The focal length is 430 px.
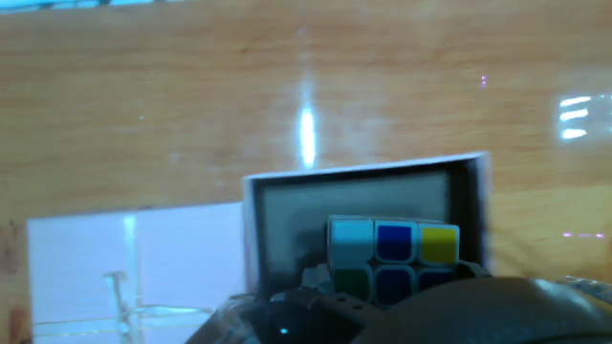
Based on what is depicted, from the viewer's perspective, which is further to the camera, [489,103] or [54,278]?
[489,103]

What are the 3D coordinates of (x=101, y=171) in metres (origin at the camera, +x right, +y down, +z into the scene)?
(-0.162, -0.003, 0.335)

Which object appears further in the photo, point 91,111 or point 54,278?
point 91,111

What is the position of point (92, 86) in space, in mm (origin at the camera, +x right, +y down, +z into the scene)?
(-169, -68, 335)

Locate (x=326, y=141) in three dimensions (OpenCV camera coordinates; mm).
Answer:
(11, -26, 335)

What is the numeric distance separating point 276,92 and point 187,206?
4.32 inches

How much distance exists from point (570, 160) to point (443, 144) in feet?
0.322

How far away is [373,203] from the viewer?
33.3cm

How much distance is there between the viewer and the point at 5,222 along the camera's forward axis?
0.334 m

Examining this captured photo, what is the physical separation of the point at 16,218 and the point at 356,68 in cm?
28.6

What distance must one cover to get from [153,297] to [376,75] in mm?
230

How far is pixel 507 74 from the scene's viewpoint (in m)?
0.335

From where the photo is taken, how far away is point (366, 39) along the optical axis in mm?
335

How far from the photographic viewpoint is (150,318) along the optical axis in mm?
301

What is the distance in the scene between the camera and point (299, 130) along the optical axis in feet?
1.099

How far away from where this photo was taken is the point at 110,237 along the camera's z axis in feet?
0.988

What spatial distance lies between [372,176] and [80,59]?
0.242m

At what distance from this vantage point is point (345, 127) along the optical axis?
0.335m

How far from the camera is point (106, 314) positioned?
300 mm

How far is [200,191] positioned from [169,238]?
0.047 meters
